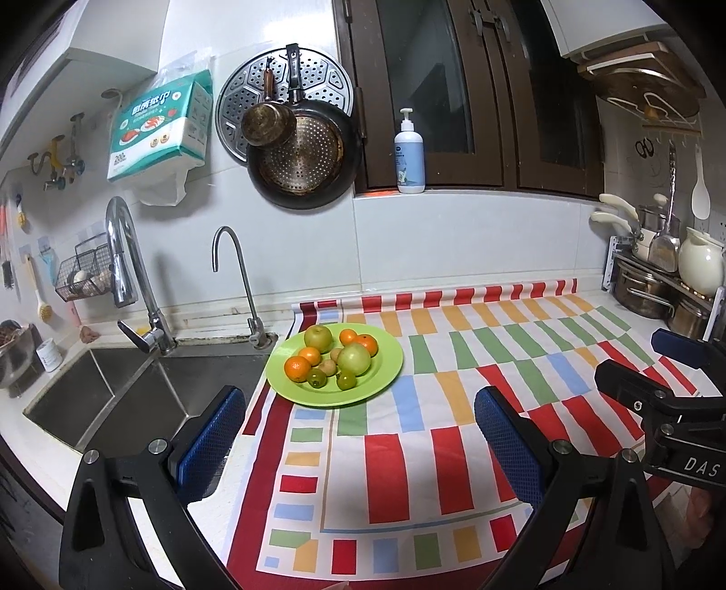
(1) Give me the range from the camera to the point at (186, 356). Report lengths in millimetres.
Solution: 549 millimetres
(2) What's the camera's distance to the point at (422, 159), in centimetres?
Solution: 51.2 centimetres
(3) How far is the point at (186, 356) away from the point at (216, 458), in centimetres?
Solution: 59.1 centimetres
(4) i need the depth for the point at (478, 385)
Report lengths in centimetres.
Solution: 36.7 centimetres
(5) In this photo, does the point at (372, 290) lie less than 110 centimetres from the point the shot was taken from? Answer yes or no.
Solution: Yes
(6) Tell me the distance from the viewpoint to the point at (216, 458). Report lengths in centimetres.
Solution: 7.6 centimetres
